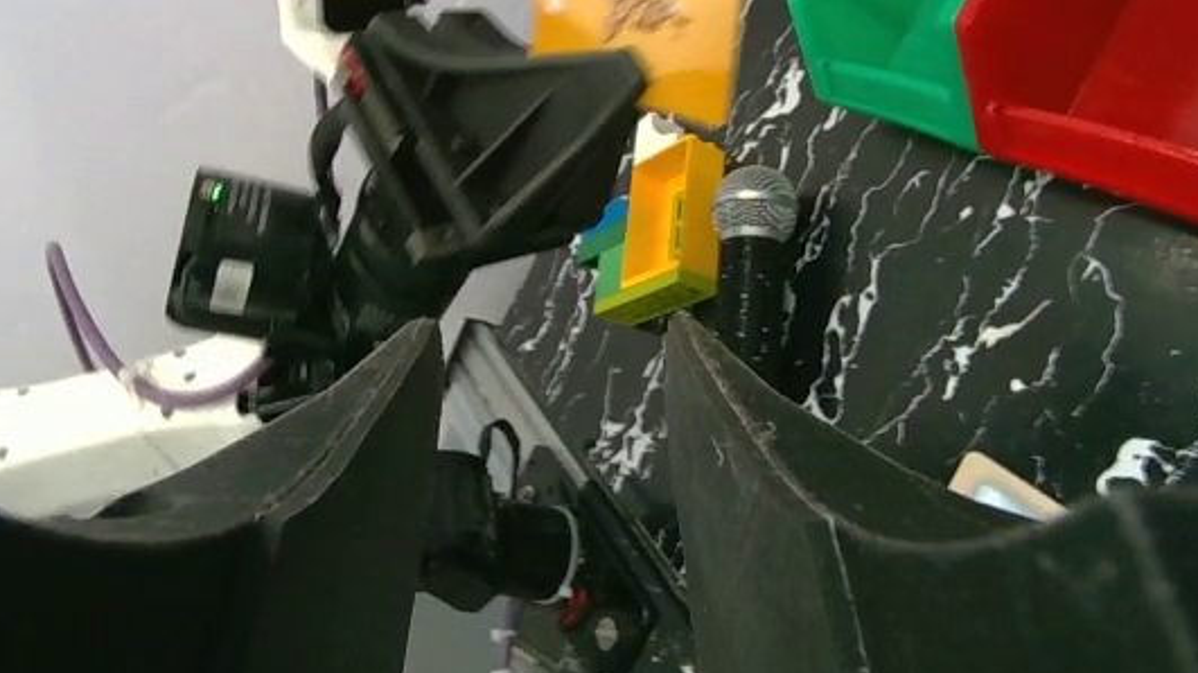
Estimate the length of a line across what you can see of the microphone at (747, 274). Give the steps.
Physical size ≈ 3.7 cm
Edges: (720, 274), (786, 274)
Apparent size = 786 - 720 = 66 px
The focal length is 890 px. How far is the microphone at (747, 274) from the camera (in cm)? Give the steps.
Distance from the camera = focal length × physical size / apparent size = 890 × 3.7 / 66 = 49.9 cm
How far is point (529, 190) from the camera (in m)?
0.284
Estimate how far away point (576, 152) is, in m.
0.274
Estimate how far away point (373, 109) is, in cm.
31.7
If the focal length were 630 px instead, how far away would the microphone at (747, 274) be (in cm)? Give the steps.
Distance from the camera = focal length × physical size / apparent size = 630 × 3.7 / 66 = 35.3 cm
